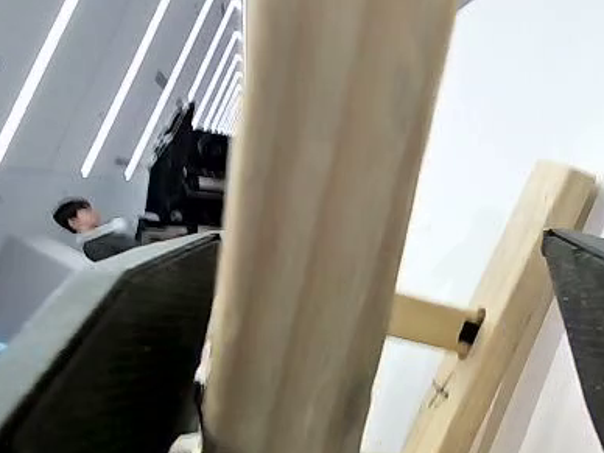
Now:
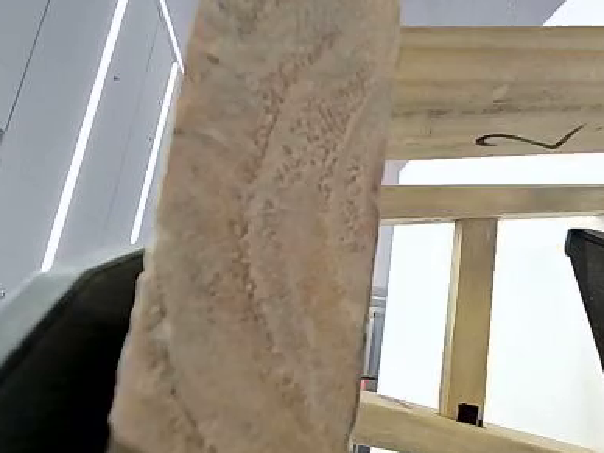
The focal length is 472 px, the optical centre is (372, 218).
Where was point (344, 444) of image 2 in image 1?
moved
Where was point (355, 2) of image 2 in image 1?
moved
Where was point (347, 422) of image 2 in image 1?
moved
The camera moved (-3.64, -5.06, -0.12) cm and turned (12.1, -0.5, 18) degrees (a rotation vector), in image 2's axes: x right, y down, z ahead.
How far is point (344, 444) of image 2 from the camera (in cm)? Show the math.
In image 1: it moved, so can't triangulate
Estimated depth ~ 6.8 cm
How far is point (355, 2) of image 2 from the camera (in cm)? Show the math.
In image 1: it moved, so can't triangulate
Estimated depth ~ 7.1 cm
